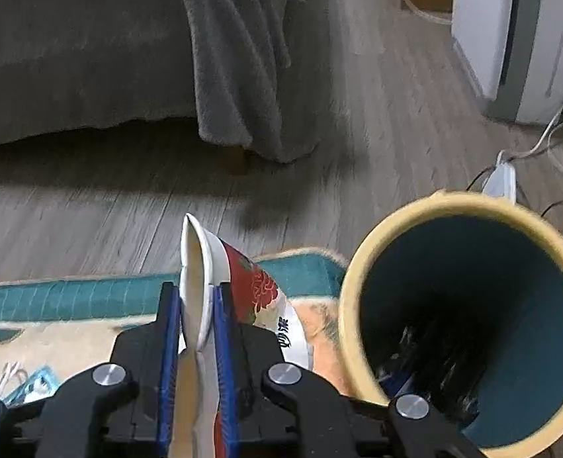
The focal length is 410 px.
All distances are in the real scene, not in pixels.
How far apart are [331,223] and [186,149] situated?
37.4 centimetres

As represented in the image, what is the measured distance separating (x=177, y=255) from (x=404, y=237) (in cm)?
43.3

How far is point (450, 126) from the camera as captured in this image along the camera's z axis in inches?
33.84

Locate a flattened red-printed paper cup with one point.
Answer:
[255, 290]

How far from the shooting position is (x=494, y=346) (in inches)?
18.10

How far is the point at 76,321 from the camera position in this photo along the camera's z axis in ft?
1.154

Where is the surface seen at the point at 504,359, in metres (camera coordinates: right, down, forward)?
(0.286, 0.162, 0.437)

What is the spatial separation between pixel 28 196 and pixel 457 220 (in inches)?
34.57

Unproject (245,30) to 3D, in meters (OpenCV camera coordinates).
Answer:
(-0.046, -0.308, 0.581)

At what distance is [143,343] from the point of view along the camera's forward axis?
3.40 inches

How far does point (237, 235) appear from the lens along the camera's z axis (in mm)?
712

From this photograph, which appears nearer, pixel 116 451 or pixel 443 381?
pixel 116 451

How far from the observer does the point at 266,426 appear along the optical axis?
6.7 cm

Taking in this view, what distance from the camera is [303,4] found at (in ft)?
4.482

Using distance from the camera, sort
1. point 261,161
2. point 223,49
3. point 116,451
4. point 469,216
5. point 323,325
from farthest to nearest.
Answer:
point 261,161 → point 223,49 → point 469,216 → point 323,325 → point 116,451

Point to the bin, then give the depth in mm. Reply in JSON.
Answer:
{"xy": [474, 329], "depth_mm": 486}

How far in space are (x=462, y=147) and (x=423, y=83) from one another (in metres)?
0.256

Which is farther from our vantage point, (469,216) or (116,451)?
(469,216)

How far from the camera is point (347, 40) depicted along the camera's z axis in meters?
1.147
